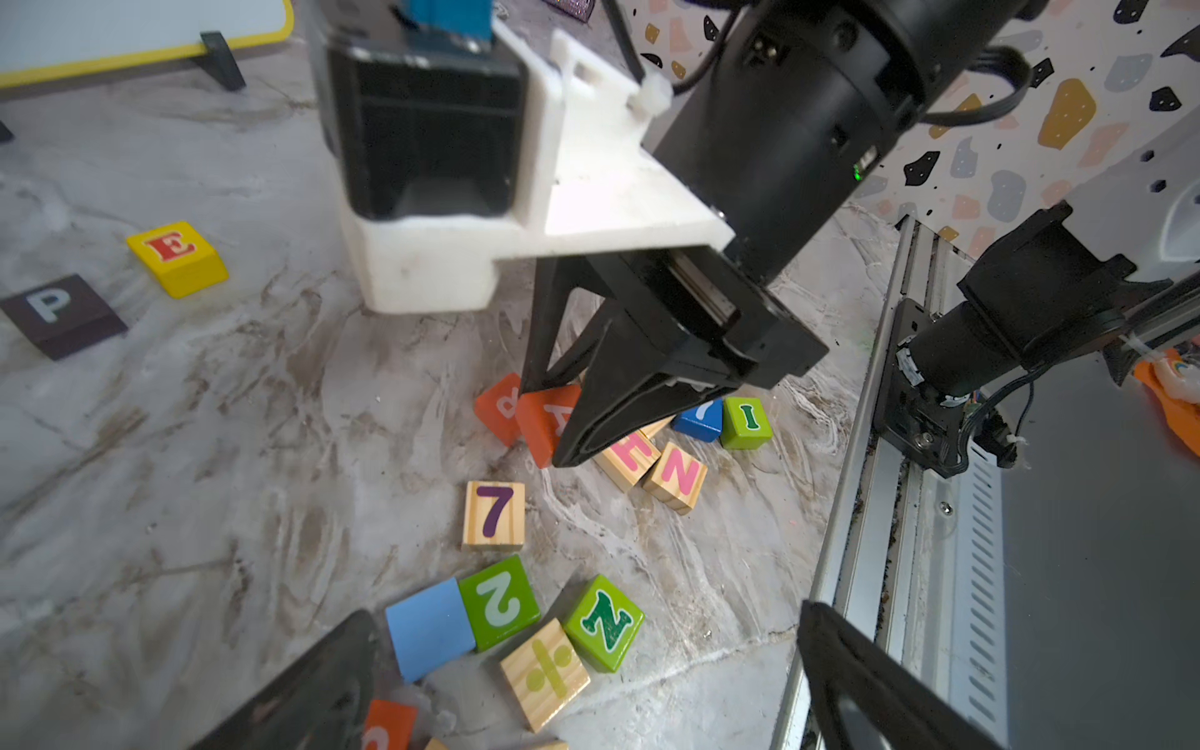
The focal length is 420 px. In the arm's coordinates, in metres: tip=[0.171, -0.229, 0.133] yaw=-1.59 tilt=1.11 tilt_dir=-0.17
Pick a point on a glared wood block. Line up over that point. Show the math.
Glared wood block: pixel (494, 514)
Where the gripper would land: (520, 669)
Offset right in the picture ≈ -0.019 m
Offset up in the picture ≈ 0.062 m
Picture right, in the arm's axes = (cos(yaw), sin(yaw)) = (cos(-1.59), sin(-1.59)) = (-0.019, -1.000)
Picture up, in the arm's axes = (-sin(yaw), cos(yaw)) = (1.000, -0.019)
Move = offset right × picture right + offset up × picture up = -0.019 × (-0.019, -1.000) + 0.062 × (1.000, -0.019) = (0.062, 0.018) m
New position = tip + move = (0.171, -0.229) + (0.062, 0.018) = (0.233, -0.211) m
Distance to move = √(0.062² + 0.018²) = 0.065 m
Lined up before the move (within 0.02 m)? 0.065 ≥ 0.02, so no
